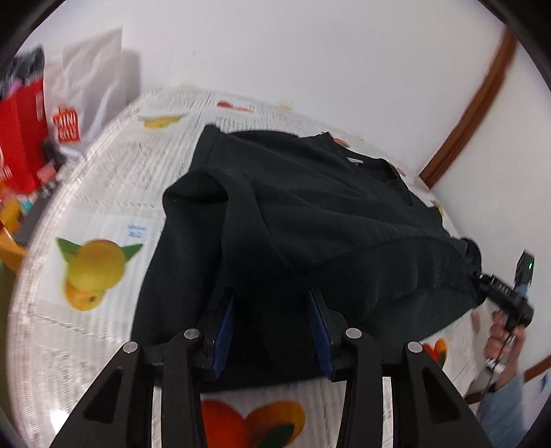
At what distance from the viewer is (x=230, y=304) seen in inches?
4.12

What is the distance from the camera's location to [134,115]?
0.25 meters

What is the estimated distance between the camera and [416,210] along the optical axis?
1.189ft

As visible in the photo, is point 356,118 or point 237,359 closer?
point 237,359

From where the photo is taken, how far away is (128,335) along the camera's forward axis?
4.21 inches

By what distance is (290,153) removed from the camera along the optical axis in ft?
0.95

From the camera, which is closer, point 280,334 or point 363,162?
point 280,334

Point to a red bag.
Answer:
(21, 137)

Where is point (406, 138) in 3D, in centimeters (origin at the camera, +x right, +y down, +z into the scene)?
(45.7, -34.1, 55.5)

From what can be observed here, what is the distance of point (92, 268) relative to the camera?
11.9cm

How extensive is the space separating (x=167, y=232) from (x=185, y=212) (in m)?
0.02

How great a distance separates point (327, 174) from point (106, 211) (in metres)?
0.28

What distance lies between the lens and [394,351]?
0.220 ft

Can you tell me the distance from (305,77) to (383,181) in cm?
31.8

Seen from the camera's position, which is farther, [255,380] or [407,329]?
[407,329]

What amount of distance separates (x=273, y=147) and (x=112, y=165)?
218 millimetres

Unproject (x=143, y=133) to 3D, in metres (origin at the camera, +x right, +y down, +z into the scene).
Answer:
(-0.182, -0.148, 0.230)

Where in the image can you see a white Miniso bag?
[82,113]

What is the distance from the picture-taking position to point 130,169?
0.19m
